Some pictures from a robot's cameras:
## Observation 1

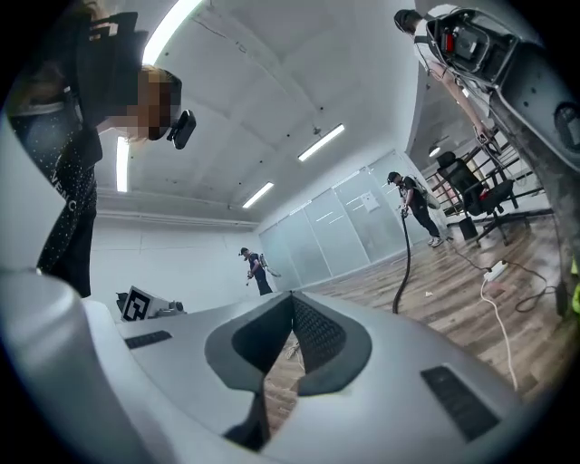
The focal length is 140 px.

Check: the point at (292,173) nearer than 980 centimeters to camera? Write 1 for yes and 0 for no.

1

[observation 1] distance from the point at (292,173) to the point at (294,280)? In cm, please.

378

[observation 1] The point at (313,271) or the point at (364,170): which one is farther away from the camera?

point at (313,271)

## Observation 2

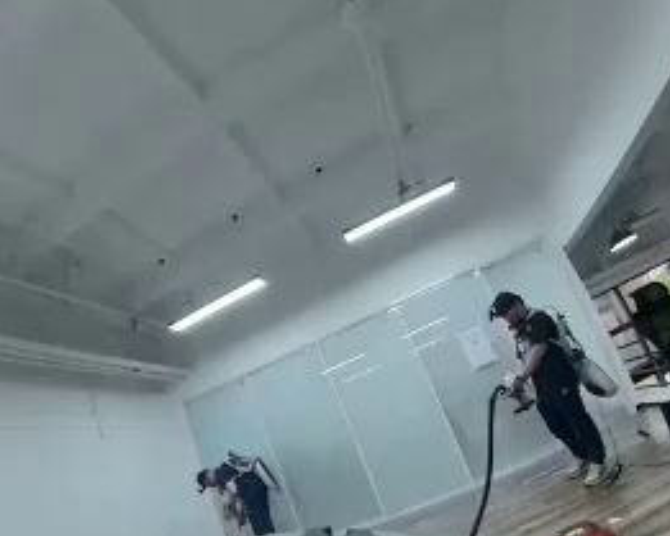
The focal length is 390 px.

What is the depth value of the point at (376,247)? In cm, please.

536

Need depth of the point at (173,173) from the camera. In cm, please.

379

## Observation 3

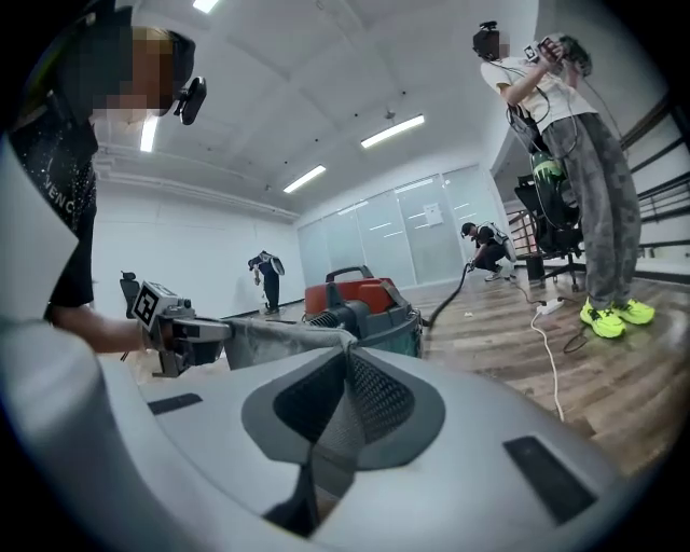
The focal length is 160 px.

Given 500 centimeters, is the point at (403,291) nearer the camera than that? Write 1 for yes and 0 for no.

1

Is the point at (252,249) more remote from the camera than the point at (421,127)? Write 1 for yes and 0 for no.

1

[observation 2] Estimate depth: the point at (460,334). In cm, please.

468

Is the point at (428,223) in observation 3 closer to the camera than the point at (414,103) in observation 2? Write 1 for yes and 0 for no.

1

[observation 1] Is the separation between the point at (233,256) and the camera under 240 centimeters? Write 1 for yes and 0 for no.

0

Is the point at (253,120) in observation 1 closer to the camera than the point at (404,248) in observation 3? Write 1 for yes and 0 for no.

1

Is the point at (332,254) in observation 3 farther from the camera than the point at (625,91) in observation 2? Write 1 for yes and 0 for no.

1

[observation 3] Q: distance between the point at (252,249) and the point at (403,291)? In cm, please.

413

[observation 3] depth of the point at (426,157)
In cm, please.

326

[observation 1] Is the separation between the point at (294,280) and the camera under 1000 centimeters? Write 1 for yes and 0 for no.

1

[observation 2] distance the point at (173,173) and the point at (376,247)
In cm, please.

276

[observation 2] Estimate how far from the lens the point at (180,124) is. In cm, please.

335

